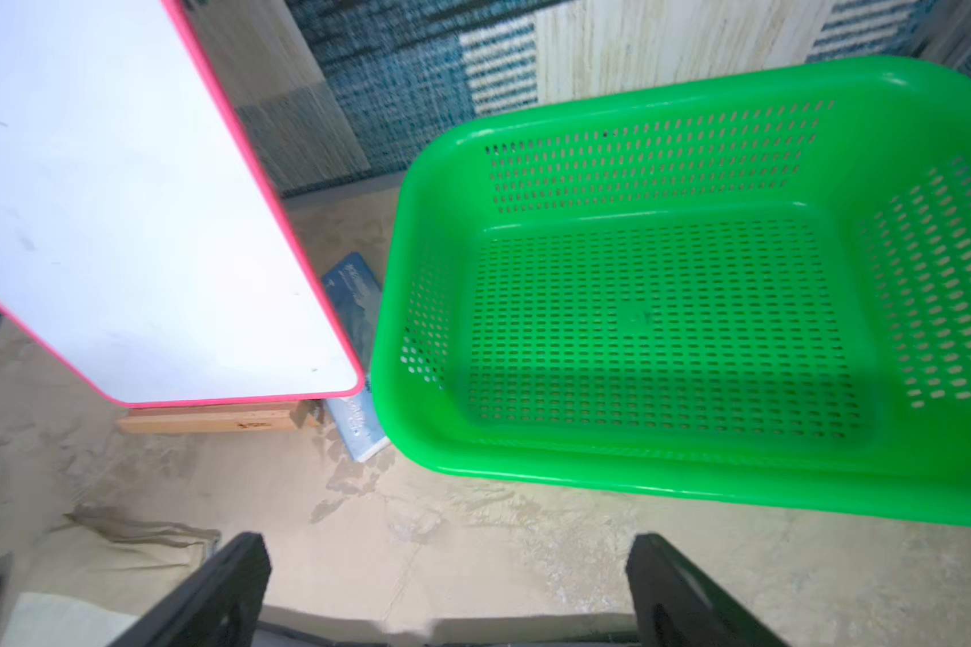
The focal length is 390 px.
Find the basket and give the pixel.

646,332

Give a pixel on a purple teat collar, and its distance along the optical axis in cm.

no purple teat collar visible

